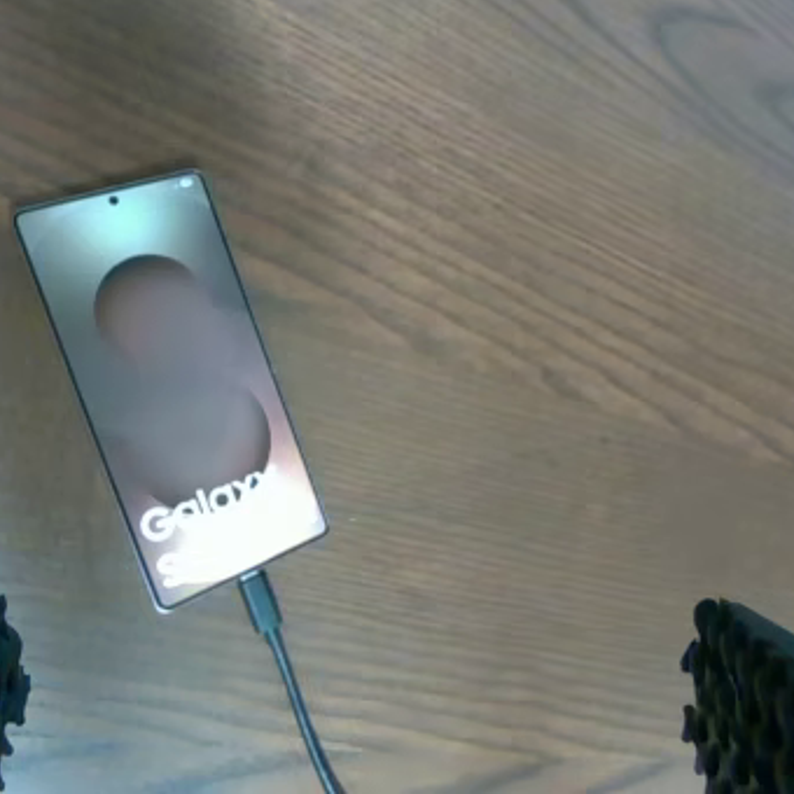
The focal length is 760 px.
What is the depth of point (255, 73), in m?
0.340
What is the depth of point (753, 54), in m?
0.514
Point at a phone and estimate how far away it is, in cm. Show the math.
Location: (124, 244)
Edges: (105, 191), (244, 572)
Span in pixels = √((244 - 105)² + (572 - 191)²) = 406 px
Physical span ≈ 16.1 cm
Depth = focal length · physical span / span in pixels = 760 · 16.1 / 406 = 30.1 cm
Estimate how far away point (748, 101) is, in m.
0.506
